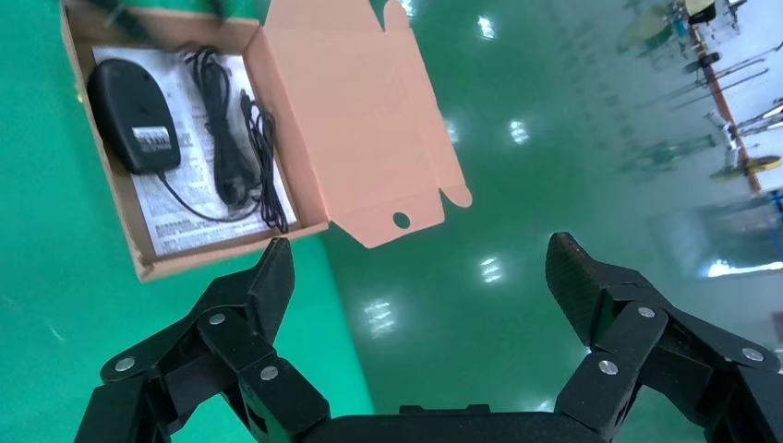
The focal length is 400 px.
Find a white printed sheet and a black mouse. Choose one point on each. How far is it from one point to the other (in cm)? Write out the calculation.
White printed sheet: at (179, 226), depth ≈ 38.6 cm
Black mouse: at (134, 114), depth ≈ 36.8 cm
Difference in the image plane ≈ 10.8 cm
Depth difference = 38.6 − 36.8 = 1.8 cm
Straight-line distance = √(difference in the image plane² + depth difference²) = √(10.8² + 1.8²) = 10.9 cm
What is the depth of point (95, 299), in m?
0.330
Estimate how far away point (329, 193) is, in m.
0.427
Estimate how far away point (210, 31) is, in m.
0.420
